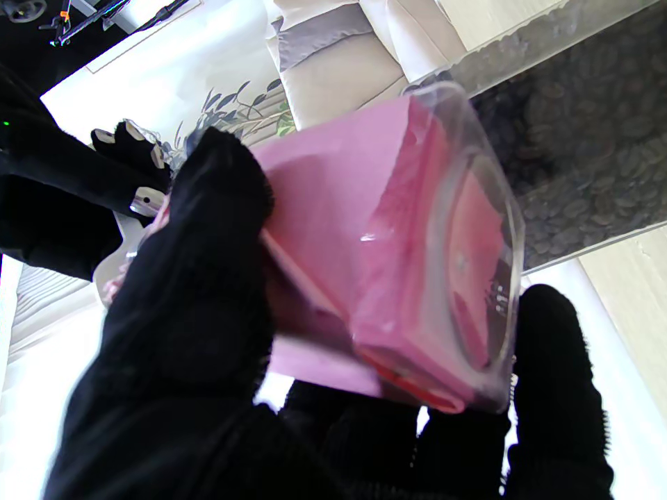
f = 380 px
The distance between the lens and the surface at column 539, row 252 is 167 mm.
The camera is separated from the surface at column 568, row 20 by 157 mm.
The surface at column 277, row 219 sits 92 mm from the camera.
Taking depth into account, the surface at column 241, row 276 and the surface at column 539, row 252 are 147 mm apart.
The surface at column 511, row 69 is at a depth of 156 mm.
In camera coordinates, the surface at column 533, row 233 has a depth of 162 mm.
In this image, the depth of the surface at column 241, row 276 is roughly 70 mm.
